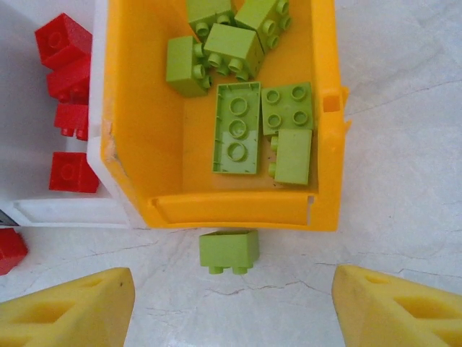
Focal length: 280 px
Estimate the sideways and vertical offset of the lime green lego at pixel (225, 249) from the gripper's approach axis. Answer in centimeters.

Left: 0.3 centimeters / down: 4.5 centimeters

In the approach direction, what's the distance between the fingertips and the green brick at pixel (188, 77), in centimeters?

About 13.0 centimeters

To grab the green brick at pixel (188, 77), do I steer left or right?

Left

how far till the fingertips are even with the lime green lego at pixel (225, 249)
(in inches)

About 2.6 inches

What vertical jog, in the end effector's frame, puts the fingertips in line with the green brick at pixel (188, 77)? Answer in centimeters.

Up: 4.7 centimeters

